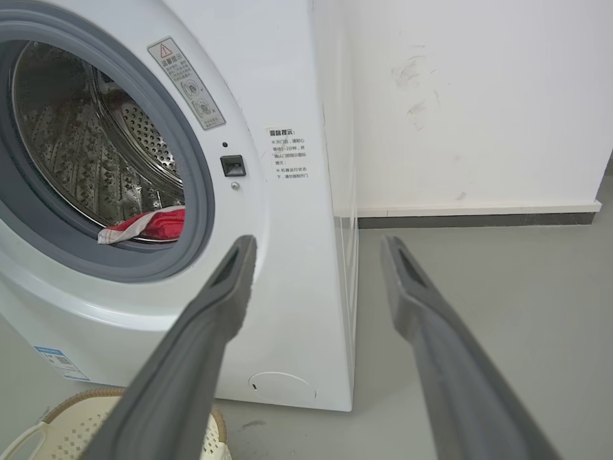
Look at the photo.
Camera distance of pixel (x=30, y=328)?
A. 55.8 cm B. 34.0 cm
A.
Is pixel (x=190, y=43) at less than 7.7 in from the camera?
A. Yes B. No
B.
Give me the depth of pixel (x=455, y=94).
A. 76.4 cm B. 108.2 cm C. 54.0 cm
A.
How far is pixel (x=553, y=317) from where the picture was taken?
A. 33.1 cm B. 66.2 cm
B.
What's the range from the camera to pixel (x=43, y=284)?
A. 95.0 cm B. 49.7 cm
B.
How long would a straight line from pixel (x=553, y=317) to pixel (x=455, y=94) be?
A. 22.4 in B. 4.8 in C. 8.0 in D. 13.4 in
A.
